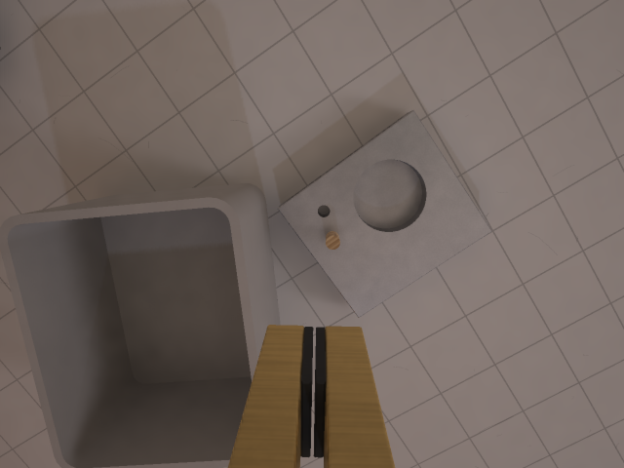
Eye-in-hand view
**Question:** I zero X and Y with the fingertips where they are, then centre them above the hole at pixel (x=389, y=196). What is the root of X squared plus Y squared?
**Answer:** 2 inches

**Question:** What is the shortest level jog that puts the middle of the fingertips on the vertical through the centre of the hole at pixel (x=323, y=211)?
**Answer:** 1 inch

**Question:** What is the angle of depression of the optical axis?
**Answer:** 78 deg

